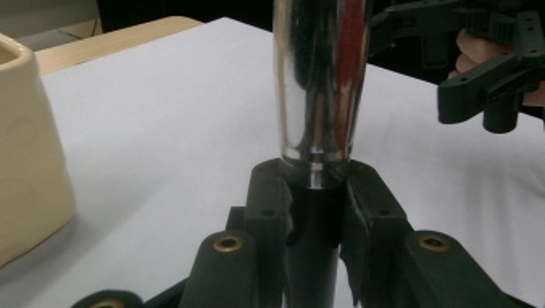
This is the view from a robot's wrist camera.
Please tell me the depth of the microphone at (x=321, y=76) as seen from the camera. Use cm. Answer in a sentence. The microphone at (x=321, y=76) sits 6.7 centimetres from the camera.
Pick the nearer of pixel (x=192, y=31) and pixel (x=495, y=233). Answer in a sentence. Between pixel (x=192, y=31) and pixel (x=495, y=233), the one that comes first in depth is pixel (x=495, y=233).
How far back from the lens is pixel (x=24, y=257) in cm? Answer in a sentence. Measured from the camera, pixel (x=24, y=257) is 19.8 centimetres away.
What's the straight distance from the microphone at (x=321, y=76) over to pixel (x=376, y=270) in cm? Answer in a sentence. A string stretched from the microphone at (x=321, y=76) to pixel (x=376, y=270) would measure 3.9 centimetres.
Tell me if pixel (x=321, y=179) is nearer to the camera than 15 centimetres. Yes.
